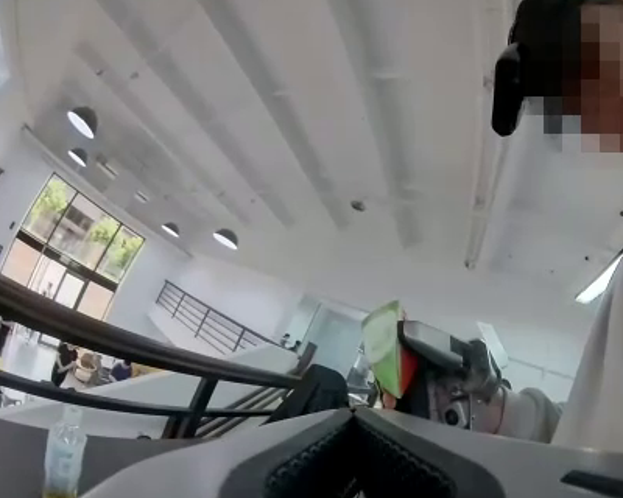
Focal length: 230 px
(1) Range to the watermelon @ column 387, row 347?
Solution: The camera is 19.5 centimetres from the watermelon @ column 387, row 347.
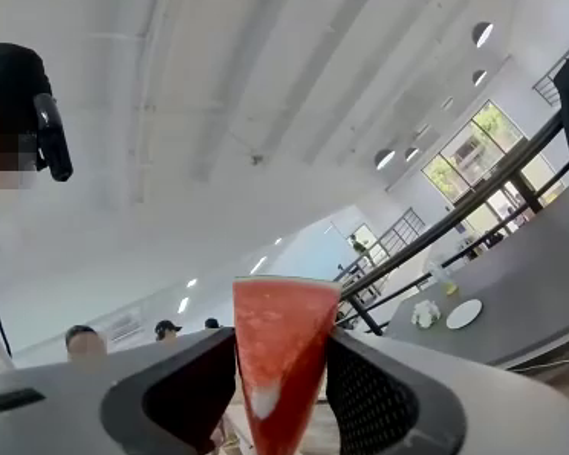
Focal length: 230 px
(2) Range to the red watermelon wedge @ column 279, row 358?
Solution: The camera is 8.4 centimetres from the red watermelon wedge @ column 279, row 358.
